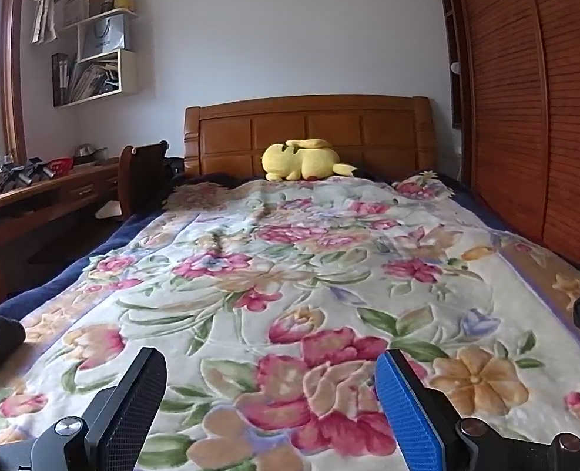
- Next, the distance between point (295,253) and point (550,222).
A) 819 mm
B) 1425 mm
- A) 819 mm
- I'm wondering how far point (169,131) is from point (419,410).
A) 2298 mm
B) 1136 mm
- A) 2298 mm
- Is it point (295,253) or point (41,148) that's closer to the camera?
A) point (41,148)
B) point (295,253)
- B) point (295,253)
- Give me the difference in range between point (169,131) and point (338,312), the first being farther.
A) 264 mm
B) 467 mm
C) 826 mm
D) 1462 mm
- D) 1462 mm
